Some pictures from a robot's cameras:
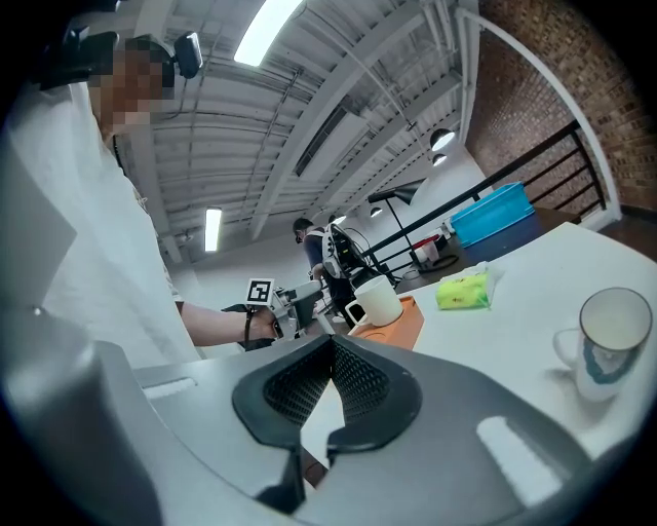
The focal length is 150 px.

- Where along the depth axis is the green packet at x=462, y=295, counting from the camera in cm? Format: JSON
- {"answer_cm": 29}
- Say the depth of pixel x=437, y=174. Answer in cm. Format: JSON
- {"answer_cm": 408}
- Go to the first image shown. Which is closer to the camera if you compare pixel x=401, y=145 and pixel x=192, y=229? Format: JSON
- {"answer": "pixel x=192, y=229"}
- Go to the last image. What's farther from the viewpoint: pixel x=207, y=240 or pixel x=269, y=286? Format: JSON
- {"answer": "pixel x=207, y=240"}
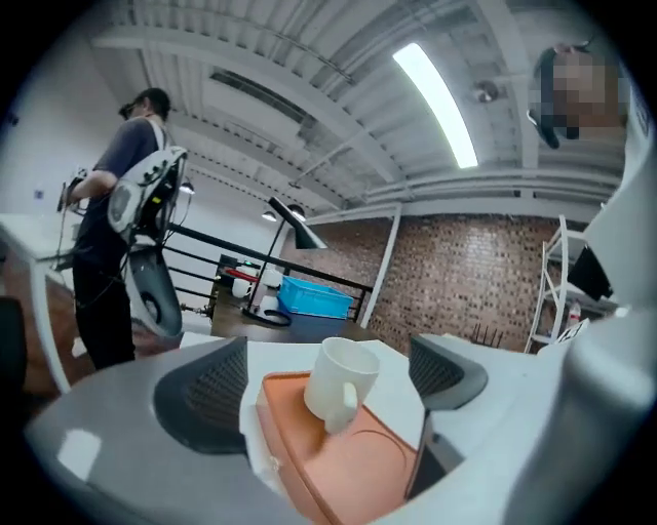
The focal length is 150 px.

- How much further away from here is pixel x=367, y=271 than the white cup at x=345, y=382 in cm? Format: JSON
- {"answer_cm": 282}
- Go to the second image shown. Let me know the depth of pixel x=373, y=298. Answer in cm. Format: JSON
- {"answer_cm": 254}
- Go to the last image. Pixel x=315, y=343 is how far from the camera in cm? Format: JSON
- {"answer_cm": 53}
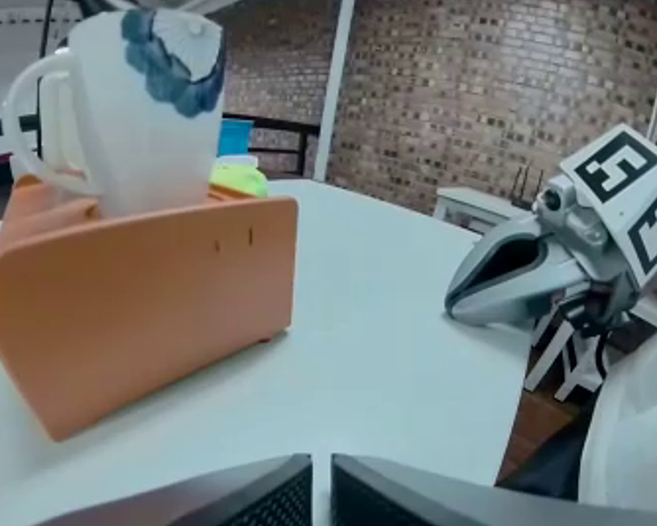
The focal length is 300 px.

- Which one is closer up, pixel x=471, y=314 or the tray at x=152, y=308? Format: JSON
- {"answer": "tray at x=152, y=308"}
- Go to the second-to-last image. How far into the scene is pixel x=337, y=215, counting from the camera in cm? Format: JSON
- {"answer_cm": 418}
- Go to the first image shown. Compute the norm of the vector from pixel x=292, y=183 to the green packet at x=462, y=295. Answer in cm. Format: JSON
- {"answer_cm": 350}
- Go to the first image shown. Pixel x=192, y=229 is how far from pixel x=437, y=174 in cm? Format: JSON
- {"answer_cm": 682}
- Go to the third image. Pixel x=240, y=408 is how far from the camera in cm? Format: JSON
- {"answer_cm": 13}
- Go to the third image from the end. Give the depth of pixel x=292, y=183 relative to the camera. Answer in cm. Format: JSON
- {"answer_cm": 313}
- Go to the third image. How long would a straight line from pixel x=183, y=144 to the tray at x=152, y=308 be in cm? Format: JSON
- {"answer_cm": 7}
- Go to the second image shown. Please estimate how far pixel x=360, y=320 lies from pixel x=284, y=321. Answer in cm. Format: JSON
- {"answer_cm": 231}
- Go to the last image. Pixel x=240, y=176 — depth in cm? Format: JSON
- {"answer_cm": 41}
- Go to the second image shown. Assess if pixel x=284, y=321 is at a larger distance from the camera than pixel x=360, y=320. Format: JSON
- {"answer": false}
